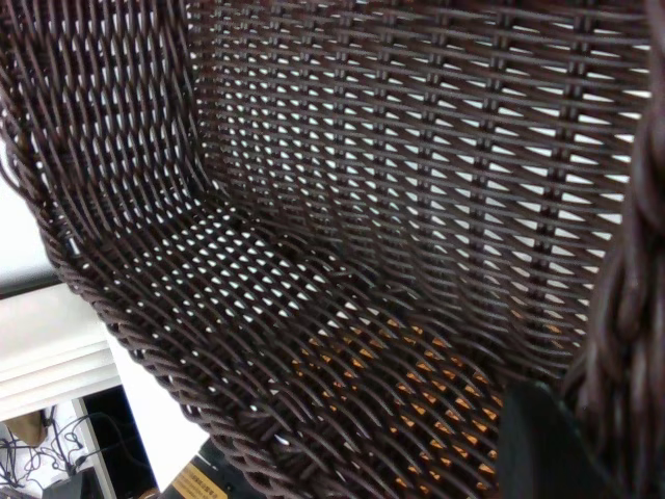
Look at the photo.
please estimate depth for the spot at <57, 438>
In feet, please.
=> Close to 5.0 feet.
